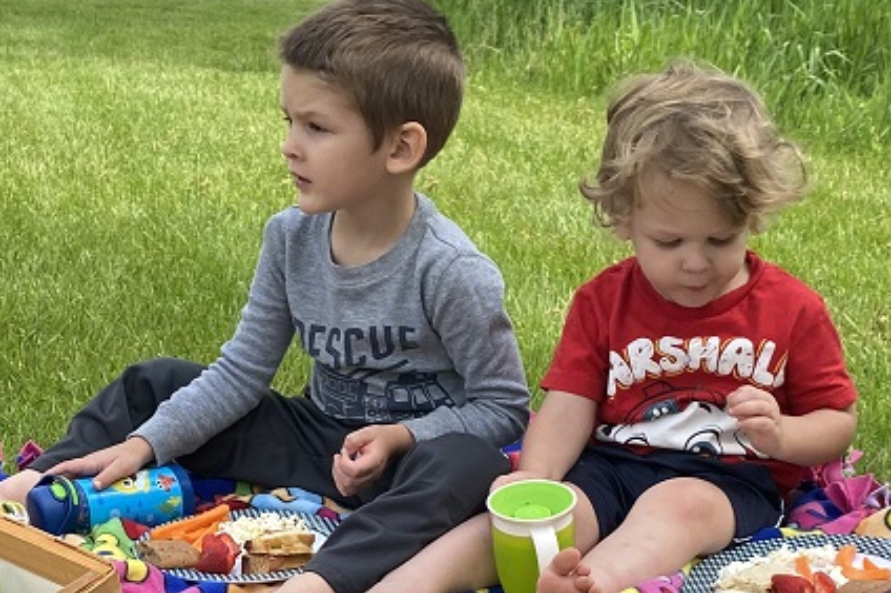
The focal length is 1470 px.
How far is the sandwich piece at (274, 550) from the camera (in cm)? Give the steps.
Endpoints: (242, 555), (313, 549)
True span ≈ 12.2 cm
Span in the image = sqrt((313 - 242)^2 + (555 - 549)^2) = 71 px
Depth = focal length * true span / span in the image = 1470 * 12.2 / 71 = 252.6 cm
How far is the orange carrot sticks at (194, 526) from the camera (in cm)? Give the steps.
Endpoints: (149, 540), (230, 510)
True span ≈ 15.4 cm
Span in the image = sqrt((230 - 149)^2 + (540 - 510)^2) = 86 px
Depth = focal length * true span / span in the image = 1470 * 15.4 / 86 = 263.2 cm
